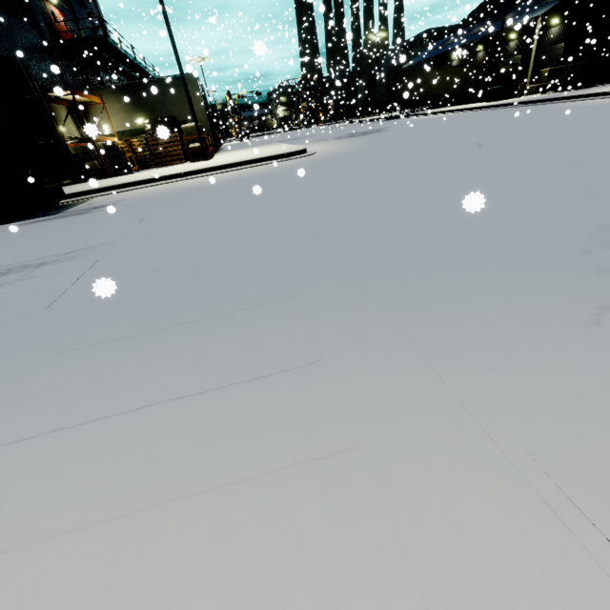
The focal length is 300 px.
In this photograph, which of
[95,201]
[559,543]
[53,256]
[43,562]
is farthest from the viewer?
[95,201]

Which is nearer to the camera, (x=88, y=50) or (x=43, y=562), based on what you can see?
(x=43, y=562)

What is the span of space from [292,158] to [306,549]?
13.2 metres

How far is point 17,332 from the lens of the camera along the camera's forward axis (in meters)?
2.71

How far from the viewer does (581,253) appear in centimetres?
239

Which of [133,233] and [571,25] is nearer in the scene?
[133,233]

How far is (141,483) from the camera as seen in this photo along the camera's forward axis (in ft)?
4.26

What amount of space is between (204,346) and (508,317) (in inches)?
77.0

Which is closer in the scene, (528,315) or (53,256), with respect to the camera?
(528,315)

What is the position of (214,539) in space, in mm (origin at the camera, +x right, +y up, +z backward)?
(-318, -829, -1076)

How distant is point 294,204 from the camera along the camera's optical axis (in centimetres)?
543

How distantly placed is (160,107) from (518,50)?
37851 mm

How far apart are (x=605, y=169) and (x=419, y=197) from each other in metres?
2.61

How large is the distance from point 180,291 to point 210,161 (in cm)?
1465

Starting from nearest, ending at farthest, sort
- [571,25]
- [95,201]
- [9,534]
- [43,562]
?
1. [43,562]
2. [9,534]
3. [95,201]
4. [571,25]

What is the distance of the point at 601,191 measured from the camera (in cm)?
356

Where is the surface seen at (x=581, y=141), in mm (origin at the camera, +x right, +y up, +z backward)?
(5798, 3423, -6387)

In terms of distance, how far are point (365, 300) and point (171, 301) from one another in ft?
5.74

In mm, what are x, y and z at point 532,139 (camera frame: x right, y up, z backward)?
(5654, 4113, -7586)

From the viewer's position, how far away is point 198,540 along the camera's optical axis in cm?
108

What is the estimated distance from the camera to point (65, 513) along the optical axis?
1236 mm

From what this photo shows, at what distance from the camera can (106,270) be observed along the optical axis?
388cm

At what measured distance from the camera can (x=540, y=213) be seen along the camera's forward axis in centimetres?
324
